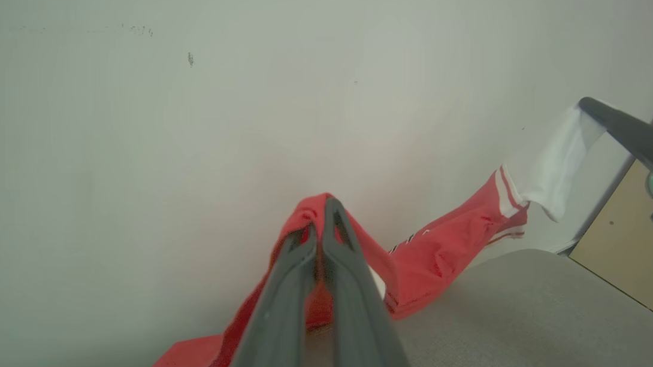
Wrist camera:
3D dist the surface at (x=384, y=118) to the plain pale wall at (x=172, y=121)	23.3 centimetres
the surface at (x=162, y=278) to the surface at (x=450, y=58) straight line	42.4 centimetres
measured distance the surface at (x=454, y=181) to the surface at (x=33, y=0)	52.3 centimetres
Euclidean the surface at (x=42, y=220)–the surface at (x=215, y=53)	19.4 centimetres
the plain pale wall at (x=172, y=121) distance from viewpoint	24.0 centimetres
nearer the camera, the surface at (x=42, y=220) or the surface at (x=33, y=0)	The surface at (x=33, y=0)
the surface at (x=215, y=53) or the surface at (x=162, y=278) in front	The surface at (x=215, y=53)
